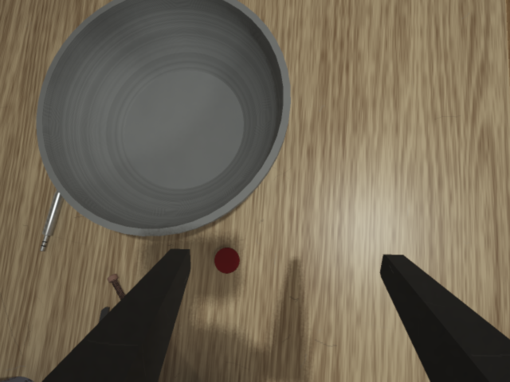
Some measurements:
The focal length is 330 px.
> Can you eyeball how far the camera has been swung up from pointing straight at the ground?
About 12°
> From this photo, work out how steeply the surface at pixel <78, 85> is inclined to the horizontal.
About 63°
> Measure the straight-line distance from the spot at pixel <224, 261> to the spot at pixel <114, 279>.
About 0.09 m
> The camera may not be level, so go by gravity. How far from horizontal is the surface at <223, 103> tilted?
About 0°
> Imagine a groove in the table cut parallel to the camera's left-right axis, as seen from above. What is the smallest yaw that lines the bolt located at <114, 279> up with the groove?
About 57°
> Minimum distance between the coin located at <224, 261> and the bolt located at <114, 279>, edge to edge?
About 0.07 m
